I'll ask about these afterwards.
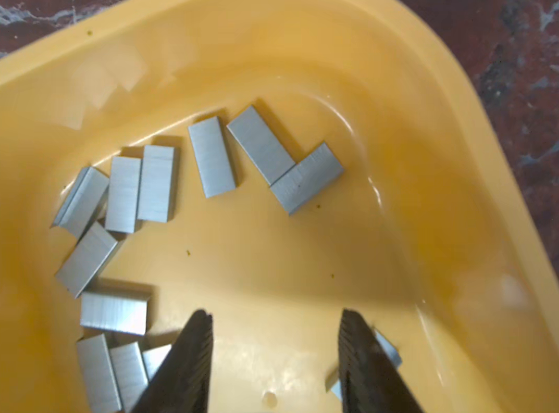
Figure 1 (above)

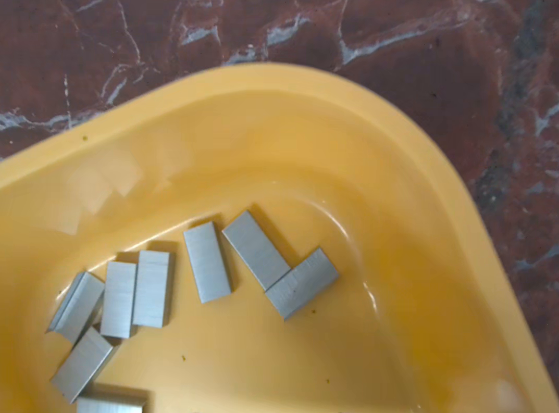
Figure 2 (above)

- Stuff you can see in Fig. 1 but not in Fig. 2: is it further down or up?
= down
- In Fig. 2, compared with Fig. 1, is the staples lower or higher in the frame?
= lower
